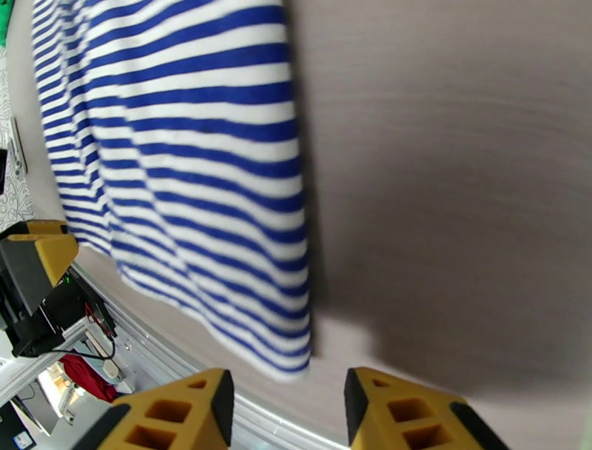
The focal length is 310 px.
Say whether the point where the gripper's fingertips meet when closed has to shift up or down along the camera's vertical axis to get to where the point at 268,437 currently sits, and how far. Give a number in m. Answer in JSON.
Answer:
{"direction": "down", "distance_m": 0.120}

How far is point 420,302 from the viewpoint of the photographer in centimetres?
7.6

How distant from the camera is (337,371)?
111 millimetres

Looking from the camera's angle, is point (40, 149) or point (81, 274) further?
point (81, 274)

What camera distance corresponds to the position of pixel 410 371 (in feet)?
0.296

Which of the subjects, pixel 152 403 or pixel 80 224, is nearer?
pixel 152 403

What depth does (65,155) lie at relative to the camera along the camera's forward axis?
0.159m

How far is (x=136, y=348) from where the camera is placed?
308 mm

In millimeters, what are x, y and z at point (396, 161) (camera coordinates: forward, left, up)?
(63, -21, 14)

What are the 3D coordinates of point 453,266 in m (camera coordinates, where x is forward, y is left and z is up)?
(0.066, -0.037, -0.009)

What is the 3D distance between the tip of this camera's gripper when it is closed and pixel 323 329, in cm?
2.1

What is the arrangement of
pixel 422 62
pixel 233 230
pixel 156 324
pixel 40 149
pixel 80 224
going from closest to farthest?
pixel 422 62 < pixel 233 230 < pixel 80 224 < pixel 156 324 < pixel 40 149

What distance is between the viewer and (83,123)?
0.124 metres

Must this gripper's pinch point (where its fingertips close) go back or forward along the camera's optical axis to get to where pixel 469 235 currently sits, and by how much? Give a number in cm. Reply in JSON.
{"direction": "back", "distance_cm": 2.9}

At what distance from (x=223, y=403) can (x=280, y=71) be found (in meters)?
0.088

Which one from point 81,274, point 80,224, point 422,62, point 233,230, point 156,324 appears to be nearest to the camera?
point 422,62

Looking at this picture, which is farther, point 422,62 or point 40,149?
point 40,149

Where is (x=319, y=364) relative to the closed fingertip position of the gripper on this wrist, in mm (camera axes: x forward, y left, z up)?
(25, -7, -5)

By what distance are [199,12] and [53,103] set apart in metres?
0.160

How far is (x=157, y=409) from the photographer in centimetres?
6.4

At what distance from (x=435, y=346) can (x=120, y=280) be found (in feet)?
0.735

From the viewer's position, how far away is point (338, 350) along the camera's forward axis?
0.104 meters

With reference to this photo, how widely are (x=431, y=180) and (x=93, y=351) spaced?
0.826 m

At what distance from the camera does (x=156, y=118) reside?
0.299ft

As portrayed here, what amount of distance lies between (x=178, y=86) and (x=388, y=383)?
4.09 inches

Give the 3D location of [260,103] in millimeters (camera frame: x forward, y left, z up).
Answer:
(68, 8, 29)
